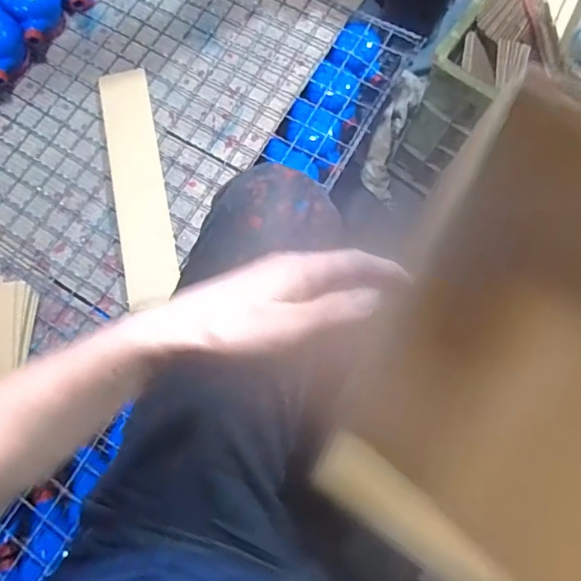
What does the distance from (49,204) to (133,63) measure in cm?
25.2

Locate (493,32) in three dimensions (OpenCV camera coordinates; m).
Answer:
(0.267, -0.342, 0.716)

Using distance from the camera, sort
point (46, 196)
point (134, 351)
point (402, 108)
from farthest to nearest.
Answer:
1. point (402, 108)
2. point (46, 196)
3. point (134, 351)

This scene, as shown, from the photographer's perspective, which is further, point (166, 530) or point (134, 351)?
point (166, 530)

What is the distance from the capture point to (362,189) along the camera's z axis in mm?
984

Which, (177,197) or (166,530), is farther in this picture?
(177,197)

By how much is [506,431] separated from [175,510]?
51.2 cm

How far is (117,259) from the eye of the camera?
72.5 centimetres

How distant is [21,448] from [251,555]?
23.4cm

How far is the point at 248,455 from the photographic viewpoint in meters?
0.49

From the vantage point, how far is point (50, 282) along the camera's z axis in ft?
2.34

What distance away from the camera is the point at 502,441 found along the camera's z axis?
80.6 cm

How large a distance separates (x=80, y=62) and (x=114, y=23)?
0.271 ft

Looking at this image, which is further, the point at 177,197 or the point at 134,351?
the point at 177,197

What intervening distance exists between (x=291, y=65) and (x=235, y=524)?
2.044ft

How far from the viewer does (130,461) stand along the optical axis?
49.1 cm

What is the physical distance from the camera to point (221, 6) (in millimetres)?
815

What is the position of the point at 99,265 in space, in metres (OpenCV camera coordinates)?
(-0.260, -0.035, 0.725)

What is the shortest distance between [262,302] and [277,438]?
7.89 inches

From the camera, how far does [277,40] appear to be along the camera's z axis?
80.4 cm

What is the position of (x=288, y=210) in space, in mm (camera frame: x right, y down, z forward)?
(-2, -68, 453)

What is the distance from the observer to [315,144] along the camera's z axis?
78.3cm

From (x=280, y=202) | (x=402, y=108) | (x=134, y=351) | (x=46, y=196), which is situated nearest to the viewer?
(x=134, y=351)
